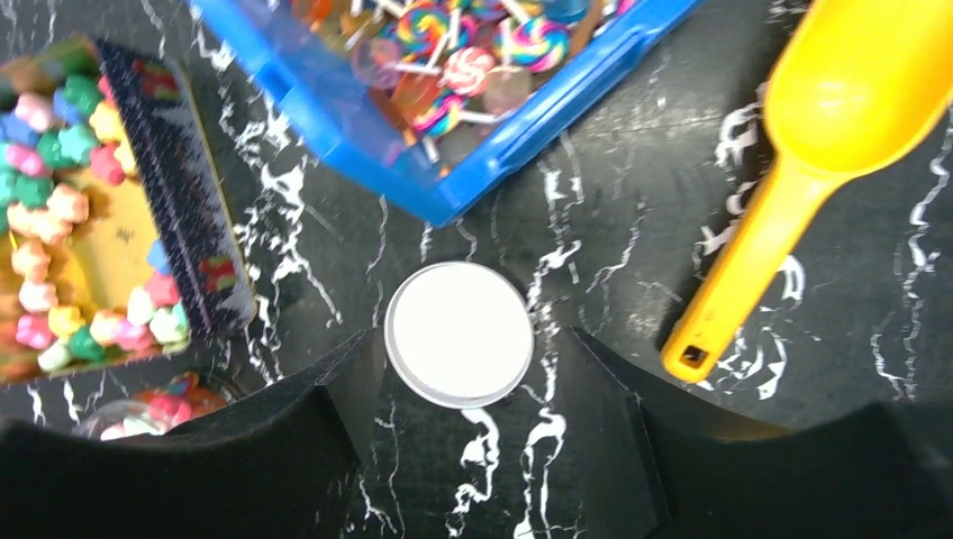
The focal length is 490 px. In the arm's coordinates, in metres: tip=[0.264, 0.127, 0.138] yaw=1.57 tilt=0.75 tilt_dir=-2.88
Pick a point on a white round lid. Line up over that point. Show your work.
White round lid: pixel (457, 328)
Where the gripper would land: (525, 273)
Offset right in the image ≈ -0.038 m
Offset up in the image ≈ -0.033 m
Image right, in the arm's axes = (cos(yaw), sin(yaw)) = (cos(1.57), sin(1.57)) = (0.001, 1.000)
Image up, in the arm's axes = (-sin(yaw), cos(yaw)) = (-1.000, 0.001)
Move = offset right × image right + offset up × image up = -0.038 × (0.001, 1.000) + (-0.033) × (-1.000, 0.001) = (0.033, -0.038) m
Goal = tip + move = (0.264, 0.127) + (0.033, -0.038) = (0.297, 0.089) m
Distance to move = √(0.033² + (-0.038)²) = 0.050 m
Lined up before the move (within 0.02 m)? 0.050 ≥ 0.02, so no
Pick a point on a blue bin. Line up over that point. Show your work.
Blue bin: pixel (302, 73)
Where the gripper would land: (525, 273)
Offset right in the image ≈ -0.064 m
Offset up in the image ≈ 0.085 m
Image right, in the arm's axes = (cos(yaw), sin(yaw)) = (cos(1.57), sin(1.57)) = (0.001, 1.000)
Image up, in the arm's axes = (-sin(yaw), cos(yaw)) = (-1.000, 0.001)
Move = offset right × image right + offset up × image up = -0.064 × (0.001, 1.000) + 0.085 × (-1.000, 0.001) = (-0.085, -0.064) m
Goal = tip + move = (0.264, 0.127) + (-0.085, -0.064) = (0.179, 0.063) m
Distance to move = √((-0.085)² + (-0.064)²) = 0.106 m
Lined up before the move (within 0.02 m)? 0.106 ≥ 0.02, so no
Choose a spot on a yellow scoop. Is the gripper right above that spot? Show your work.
Yellow scoop: pixel (859, 98)
Where the gripper would land: (525, 273)
Offset right in the image ≈ 0.138 m
Offset up in the image ≈ 0.081 m
Image right, in the arm's axes = (cos(yaw), sin(yaw)) = (cos(1.57), sin(1.57)) = (0.001, 1.000)
Image up, in the arm's axes = (-sin(yaw), cos(yaw)) = (-1.000, 0.001)
Move = offset right × image right + offset up × image up = 0.138 × (0.001, 1.000) + 0.081 × (-1.000, 0.001) = (-0.081, 0.138) m
Goal = tip + move = (0.264, 0.127) + (-0.081, 0.138) = (0.183, 0.265) m
Distance to move = √((-0.081)² + 0.138²) = 0.160 m
Lined up (within 0.02 m)? 0.160 ≥ 0.02, so no
